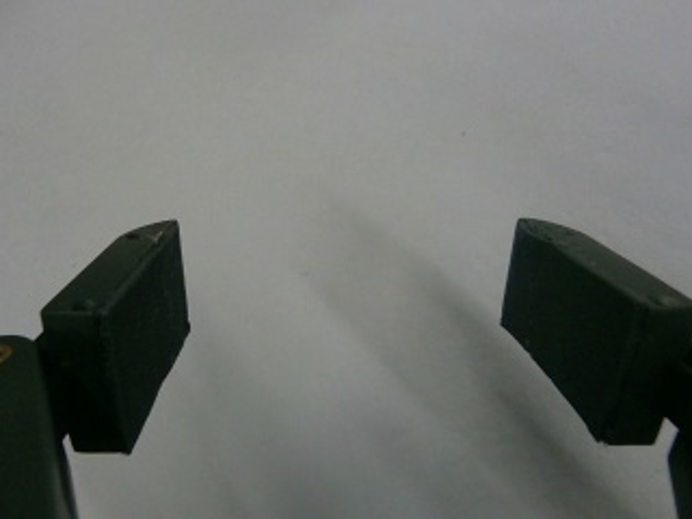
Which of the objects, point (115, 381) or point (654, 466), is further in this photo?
point (654, 466)

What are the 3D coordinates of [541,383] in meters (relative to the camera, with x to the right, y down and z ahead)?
(0.049, 0.031, 0.121)

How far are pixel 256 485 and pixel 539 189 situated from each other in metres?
0.12

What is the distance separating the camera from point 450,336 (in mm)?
130

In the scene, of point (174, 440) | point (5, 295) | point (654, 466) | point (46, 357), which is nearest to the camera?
point (46, 357)

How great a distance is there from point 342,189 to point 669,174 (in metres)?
0.09

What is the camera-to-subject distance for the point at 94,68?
208mm

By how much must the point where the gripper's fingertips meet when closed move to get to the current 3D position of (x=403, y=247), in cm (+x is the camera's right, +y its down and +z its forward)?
(1.6, -1.0, 3.0)

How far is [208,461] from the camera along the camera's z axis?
13.2cm

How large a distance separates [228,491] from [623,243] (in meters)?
0.13

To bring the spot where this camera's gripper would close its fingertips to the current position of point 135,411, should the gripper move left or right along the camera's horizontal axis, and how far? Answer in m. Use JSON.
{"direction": "left", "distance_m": 0.035}

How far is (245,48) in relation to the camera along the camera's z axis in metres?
0.19

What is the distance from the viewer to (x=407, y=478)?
4.70 inches

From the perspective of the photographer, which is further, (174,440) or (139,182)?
(139,182)

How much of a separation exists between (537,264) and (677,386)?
2.9cm

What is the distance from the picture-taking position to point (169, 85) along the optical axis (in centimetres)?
19.2

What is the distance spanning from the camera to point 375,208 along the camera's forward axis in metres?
0.15

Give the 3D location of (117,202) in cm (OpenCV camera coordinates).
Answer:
(-8.8, -2.2, 17.5)

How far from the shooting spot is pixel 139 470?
136 millimetres

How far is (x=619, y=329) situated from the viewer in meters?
0.07

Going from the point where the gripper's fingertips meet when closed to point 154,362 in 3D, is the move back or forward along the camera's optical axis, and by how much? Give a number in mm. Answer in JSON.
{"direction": "back", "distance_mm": 30}

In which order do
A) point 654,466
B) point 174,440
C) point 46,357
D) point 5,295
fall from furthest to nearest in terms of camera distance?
point 5,295 > point 174,440 > point 654,466 > point 46,357

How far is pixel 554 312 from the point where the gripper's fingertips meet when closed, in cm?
4.5

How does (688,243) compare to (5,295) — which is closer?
(688,243)

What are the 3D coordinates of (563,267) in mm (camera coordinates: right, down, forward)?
(38, 1, 85)

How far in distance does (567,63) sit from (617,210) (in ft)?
0.17

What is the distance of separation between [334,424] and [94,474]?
0.08m
